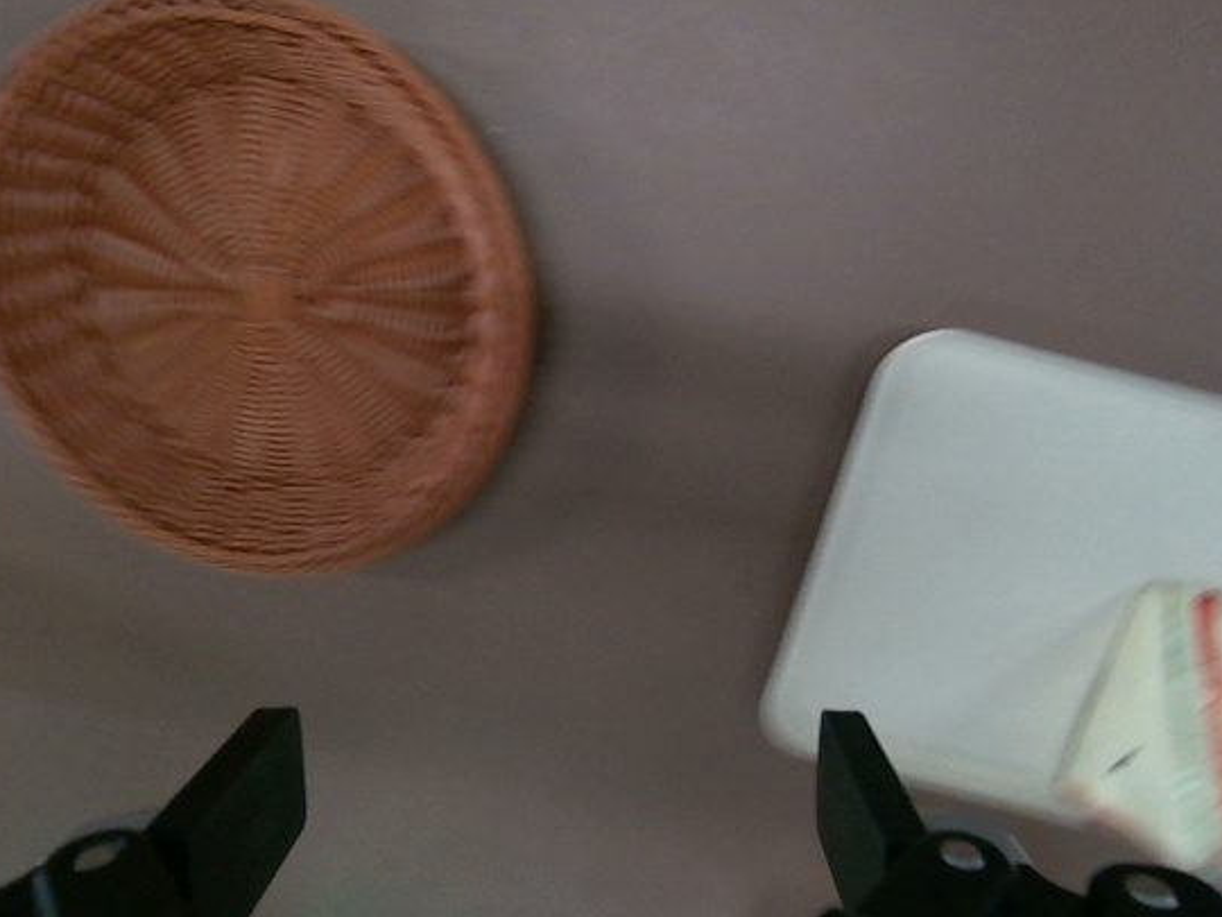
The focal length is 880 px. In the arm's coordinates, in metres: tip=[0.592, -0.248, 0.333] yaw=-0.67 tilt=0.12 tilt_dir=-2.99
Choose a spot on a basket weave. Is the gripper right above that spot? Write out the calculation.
Basket weave: pixel (252, 279)
Going straight down, the gripper lands at: (656, 383)
Error right in the picture ≈ -0.219 m
Error up in the picture ≈ 0.059 m
Picture right, in the arm's axes = (cos(yaw), sin(yaw)) = (cos(-0.67), sin(-0.67)) = (0.784, -0.621)
Picture up, in the arm's axes = (-sin(yaw), cos(yaw)) = (0.621, 0.784)
Move = error right × picture right + error up × picture up = -0.219 × (0.784, -0.621) + 0.059 × (0.621, 0.784) = (-0.135, 0.182) m
Target = tip + move = (0.592, -0.248) + (-0.135, 0.182) = (0.457, -0.066) m
Length of the move = √((-0.135)² + 0.182²) = 0.227 m
Lined up (within 0.02 m)? 0.227 ≥ 0.02, so no
